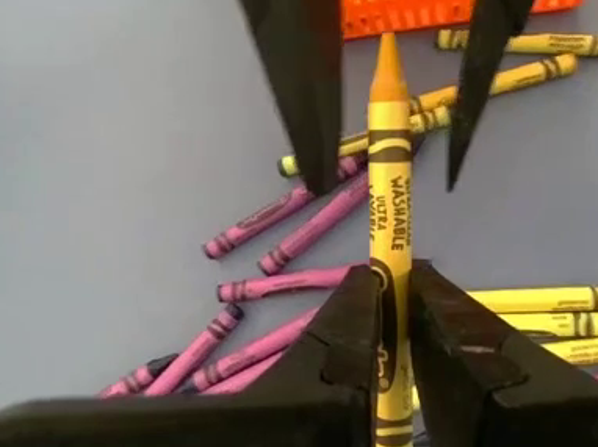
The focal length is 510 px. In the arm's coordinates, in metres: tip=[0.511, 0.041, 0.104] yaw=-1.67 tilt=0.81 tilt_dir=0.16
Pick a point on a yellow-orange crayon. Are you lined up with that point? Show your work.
Yellow-orange crayon: at (385, 166)
Spot straight below the gripper: (433, 358)
Error right in the picture ≈ 0.003 m
Error up in the picture ≈ 0.021 m
Picture right, in the arm's axes = (cos(yaw), sin(yaw)) = (cos(-1.67), sin(-1.67)) = (-0.099, -0.995)
Picture up, in the arm's axes = (-sin(yaw), cos(yaw)) = (0.995, -0.099)
Move = error right × picture right + error up × picture up = 0.003 × (-0.099, -0.995) + 0.021 × (0.995, -0.099) = (0.021, -0.005) m
Goal = tip + move = (0.511, 0.041) + (0.021, -0.005) = (0.532, 0.036) m
Distance to move = √(0.021² + (-0.005)²) = 0.022 m
Lined up (within 0.02 m)? 0.022 ≥ 0.02, so no
